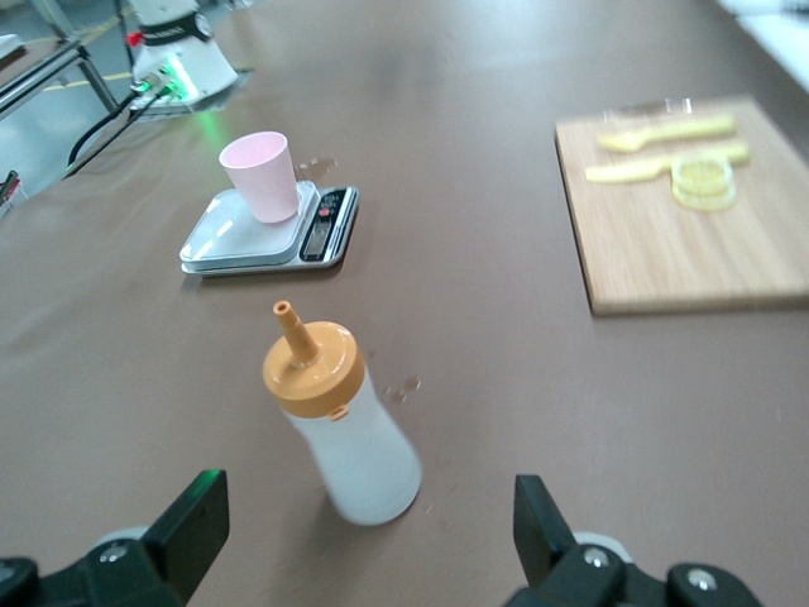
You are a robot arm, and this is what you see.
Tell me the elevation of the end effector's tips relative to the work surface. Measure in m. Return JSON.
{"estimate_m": 0.204}
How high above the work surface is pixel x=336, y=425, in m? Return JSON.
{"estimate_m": 0.132}
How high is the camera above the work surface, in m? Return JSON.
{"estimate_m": 0.360}
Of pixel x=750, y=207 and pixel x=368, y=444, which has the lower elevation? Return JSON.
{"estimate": "pixel x=750, y=207"}
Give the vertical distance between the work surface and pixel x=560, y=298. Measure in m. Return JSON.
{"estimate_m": 0.000}
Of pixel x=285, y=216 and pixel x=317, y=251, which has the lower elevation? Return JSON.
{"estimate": "pixel x=317, y=251"}
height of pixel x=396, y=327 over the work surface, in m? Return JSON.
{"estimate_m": 0.000}
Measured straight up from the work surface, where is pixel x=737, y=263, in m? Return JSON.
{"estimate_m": 0.016}
